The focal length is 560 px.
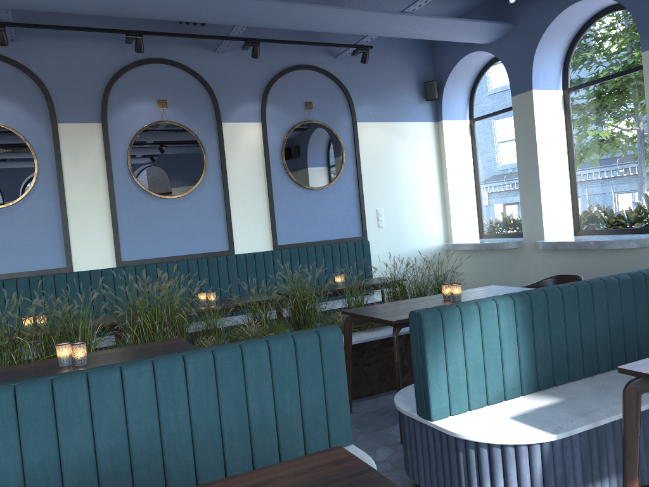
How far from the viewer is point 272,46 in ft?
22.2

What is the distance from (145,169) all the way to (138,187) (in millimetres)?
208

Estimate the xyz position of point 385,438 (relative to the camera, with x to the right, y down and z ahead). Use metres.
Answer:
(0.38, 1.24, 3.57)

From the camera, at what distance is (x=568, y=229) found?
255 inches

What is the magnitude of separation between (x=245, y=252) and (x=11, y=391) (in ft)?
15.7

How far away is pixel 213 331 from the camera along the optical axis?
4273 millimetres

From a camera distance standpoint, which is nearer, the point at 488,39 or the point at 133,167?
the point at 133,167

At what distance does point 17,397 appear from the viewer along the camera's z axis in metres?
1.83

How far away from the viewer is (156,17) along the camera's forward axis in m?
5.05

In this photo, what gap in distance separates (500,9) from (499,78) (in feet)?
3.28

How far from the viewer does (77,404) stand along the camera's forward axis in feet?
6.24

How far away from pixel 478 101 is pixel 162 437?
6.88m

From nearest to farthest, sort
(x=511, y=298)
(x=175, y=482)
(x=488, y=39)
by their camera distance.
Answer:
(x=175, y=482), (x=511, y=298), (x=488, y=39)

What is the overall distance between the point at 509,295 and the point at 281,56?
16.3ft

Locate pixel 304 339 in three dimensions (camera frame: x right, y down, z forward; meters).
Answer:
(-0.08, 0.39, 2.27)

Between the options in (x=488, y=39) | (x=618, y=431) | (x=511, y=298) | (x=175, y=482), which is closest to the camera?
(x=175, y=482)

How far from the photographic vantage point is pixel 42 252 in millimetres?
5674

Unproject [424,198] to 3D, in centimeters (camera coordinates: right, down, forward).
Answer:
(137, -61, 770)

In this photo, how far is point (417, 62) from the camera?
25.2ft

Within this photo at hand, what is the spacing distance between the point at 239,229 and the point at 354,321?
288cm

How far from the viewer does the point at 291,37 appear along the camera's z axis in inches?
271

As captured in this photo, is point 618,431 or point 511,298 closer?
point 618,431

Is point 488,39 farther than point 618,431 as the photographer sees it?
Yes
